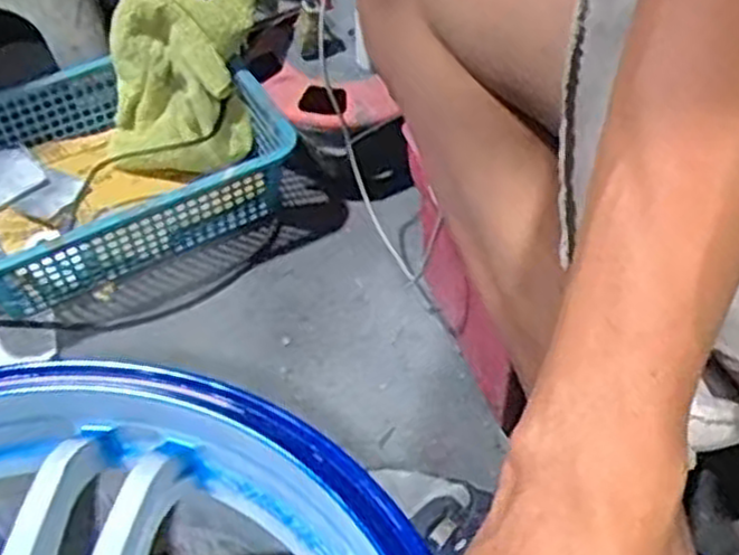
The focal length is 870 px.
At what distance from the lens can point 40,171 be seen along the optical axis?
78.9 centimetres

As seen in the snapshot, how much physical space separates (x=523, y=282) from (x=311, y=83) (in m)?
0.400

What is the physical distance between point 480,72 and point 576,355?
191 millimetres

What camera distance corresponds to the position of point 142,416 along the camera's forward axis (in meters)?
0.468

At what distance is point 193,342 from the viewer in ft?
2.335

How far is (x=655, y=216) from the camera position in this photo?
29.1 cm

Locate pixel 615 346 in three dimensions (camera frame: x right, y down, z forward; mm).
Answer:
(79, 22, 281)

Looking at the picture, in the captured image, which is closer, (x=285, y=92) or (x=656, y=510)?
(x=656, y=510)

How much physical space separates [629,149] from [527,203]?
13.5 centimetres

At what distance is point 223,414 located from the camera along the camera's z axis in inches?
18.04

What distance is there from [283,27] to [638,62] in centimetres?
57.9

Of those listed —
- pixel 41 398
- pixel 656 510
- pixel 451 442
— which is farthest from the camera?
pixel 451 442

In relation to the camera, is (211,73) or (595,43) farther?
(211,73)

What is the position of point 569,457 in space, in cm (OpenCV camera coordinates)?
(6.3, 5.6, 27.5)

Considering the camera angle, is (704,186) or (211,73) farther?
(211,73)

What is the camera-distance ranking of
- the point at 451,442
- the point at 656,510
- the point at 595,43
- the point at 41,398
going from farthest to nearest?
the point at 451,442
the point at 41,398
the point at 595,43
the point at 656,510

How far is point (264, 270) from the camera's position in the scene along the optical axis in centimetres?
76.2

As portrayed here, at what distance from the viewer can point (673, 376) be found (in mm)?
274

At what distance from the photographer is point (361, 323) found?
2.377 ft

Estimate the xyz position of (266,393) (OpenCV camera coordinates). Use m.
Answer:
(-0.080, 0.090, 0.687)

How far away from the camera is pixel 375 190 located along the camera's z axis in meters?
0.841

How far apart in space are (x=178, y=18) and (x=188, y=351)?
0.972 feet

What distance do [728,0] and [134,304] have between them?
1.842ft
